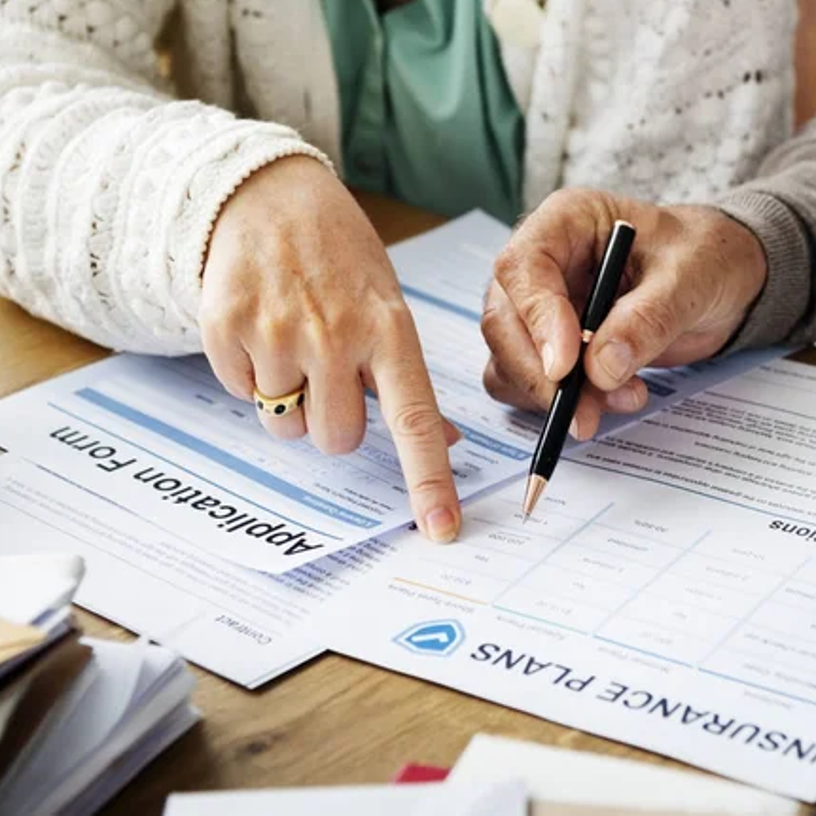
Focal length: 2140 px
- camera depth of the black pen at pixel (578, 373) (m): 0.83
